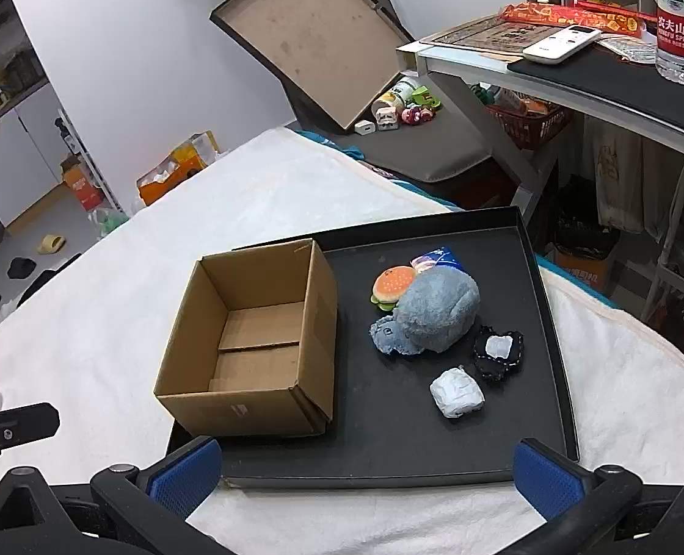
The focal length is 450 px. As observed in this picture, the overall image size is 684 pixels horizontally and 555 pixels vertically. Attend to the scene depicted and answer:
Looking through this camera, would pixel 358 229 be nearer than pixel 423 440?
No

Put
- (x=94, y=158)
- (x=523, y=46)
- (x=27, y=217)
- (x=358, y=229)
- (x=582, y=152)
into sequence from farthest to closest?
(x=27, y=217), (x=94, y=158), (x=582, y=152), (x=358, y=229), (x=523, y=46)

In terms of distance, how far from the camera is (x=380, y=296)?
52.7 centimetres

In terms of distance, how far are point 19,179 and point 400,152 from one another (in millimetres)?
2681

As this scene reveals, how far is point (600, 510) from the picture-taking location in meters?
0.06

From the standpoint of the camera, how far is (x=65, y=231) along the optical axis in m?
2.11

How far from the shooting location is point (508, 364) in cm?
43.3

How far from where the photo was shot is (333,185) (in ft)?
2.56

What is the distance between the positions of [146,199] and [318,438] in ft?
4.59

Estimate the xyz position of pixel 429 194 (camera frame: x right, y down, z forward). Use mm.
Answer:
(136, -133, 705)

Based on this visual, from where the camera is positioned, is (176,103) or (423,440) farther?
(176,103)

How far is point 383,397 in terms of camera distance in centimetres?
45.9

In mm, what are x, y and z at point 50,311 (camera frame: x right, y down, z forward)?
(-594, 52, 788)

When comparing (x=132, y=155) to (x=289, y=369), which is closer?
(x=289, y=369)

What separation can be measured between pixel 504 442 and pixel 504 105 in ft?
1.93

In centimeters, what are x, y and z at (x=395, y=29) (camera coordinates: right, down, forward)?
(12.8, -64.8, 105.1)

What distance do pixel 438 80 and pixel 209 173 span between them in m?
0.57

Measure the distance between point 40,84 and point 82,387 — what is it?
8.592ft

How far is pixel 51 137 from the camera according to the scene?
236.2 cm

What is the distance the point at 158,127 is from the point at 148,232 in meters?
1.04

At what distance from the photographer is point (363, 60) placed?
1016mm

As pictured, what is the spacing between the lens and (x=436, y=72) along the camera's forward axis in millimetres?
587

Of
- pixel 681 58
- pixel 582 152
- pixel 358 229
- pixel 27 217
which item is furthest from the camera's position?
pixel 27 217
